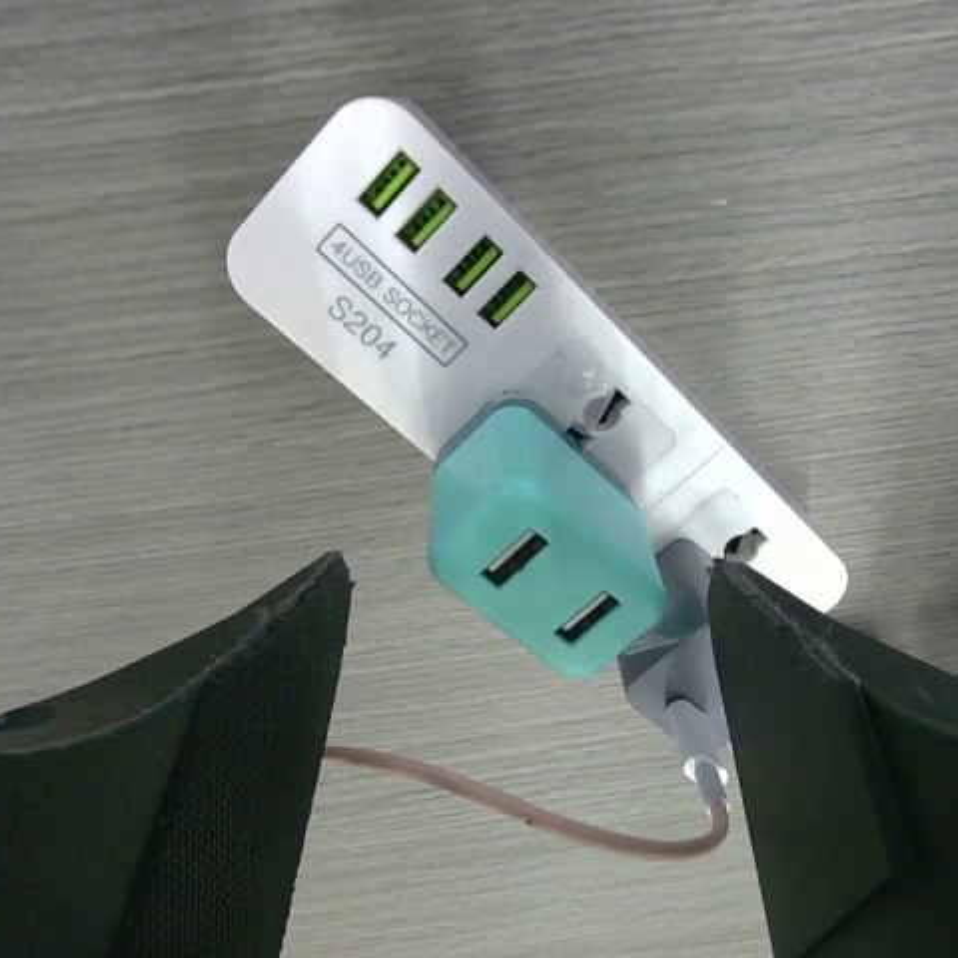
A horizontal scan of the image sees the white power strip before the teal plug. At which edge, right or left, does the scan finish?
Right
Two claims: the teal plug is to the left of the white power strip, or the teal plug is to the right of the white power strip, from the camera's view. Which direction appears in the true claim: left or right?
Right
